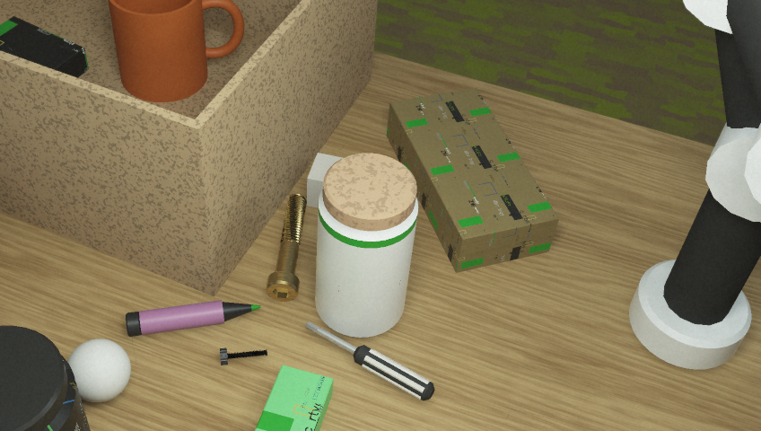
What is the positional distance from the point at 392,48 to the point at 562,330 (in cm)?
176.2

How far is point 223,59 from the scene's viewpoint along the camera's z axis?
0.91 metres

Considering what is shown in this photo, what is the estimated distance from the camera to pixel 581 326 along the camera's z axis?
2.362ft

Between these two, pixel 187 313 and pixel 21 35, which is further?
pixel 21 35

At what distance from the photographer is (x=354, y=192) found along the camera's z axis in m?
0.61

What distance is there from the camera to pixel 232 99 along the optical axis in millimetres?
623

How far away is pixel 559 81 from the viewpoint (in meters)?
2.35

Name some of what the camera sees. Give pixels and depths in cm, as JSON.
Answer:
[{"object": "bolt", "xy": [232, 356], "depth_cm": 67.0}, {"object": "ball", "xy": [100, 369], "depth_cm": 61.7}]

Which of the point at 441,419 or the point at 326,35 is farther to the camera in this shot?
the point at 326,35

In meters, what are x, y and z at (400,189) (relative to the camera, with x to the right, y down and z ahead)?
(0.013, -0.018, 0.620)

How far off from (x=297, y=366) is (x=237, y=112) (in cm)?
18.7

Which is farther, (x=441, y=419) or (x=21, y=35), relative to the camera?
(x=21, y=35)

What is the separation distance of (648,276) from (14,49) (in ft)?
1.94

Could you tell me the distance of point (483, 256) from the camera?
2.436 ft

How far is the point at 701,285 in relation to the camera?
65.8 centimetres

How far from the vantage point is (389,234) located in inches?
24.24

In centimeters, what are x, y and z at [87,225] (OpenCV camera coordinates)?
(-22.6, 0.8, 72.0)

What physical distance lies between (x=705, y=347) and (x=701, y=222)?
9.9 cm
